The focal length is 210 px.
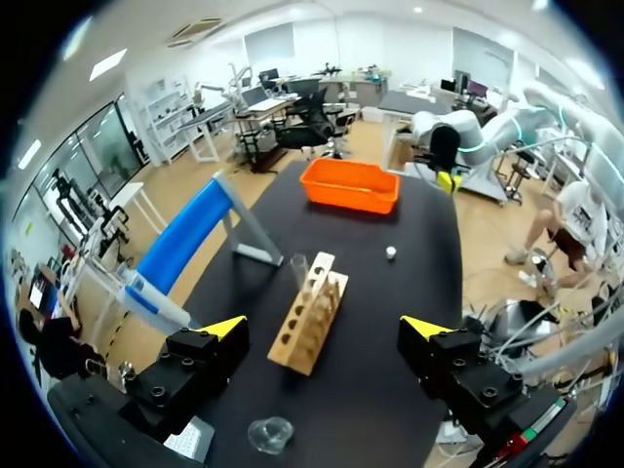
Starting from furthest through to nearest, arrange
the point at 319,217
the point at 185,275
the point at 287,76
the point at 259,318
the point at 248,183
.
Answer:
the point at 287,76, the point at 248,183, the point at 185,275, the point at 319,217, the point at 259,318

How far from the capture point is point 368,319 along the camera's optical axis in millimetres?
424

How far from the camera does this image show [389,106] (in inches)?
57.38

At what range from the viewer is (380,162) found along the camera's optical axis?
88.96 inches

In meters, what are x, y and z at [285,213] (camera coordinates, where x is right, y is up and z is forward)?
(-0.121, 0.101, 0.656)

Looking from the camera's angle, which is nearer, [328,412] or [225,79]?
[328,412]

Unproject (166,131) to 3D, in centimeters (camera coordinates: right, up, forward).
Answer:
(-315.8, 228.9, 281.1)

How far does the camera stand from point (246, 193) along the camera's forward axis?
2050 mm

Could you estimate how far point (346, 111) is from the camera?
2260 millimetres

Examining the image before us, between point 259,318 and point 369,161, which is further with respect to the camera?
point 369,161

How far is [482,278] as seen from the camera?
48.39 inches

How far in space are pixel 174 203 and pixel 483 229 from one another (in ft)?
11.554

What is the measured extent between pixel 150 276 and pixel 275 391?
319 millimetres

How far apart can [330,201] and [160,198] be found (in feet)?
9.788

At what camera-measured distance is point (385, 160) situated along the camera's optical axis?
6.407ft

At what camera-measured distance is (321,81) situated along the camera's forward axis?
2.975 metres

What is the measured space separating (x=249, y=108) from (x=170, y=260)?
2.176 meters

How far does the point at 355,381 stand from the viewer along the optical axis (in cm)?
34.2

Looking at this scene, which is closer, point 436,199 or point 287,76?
point 436,199

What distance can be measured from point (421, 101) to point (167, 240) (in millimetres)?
2511

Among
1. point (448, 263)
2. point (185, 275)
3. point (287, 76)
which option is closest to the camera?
point (448, 263)

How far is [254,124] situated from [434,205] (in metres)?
2.617

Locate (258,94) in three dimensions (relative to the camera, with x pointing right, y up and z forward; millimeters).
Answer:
(-727, 1713, 1823)
